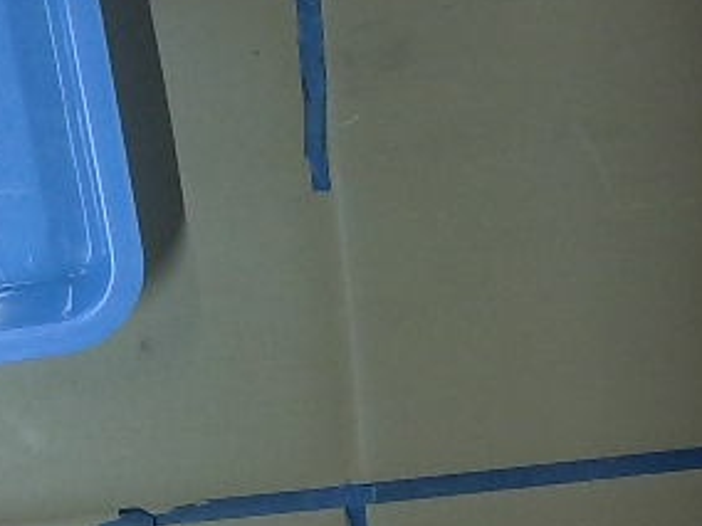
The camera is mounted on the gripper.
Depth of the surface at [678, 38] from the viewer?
46.8 centimetres.

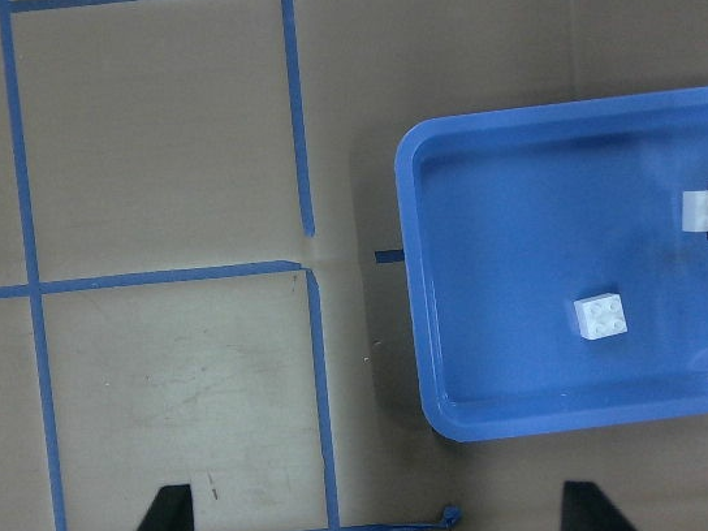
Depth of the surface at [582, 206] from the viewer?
52.7 centimetres.

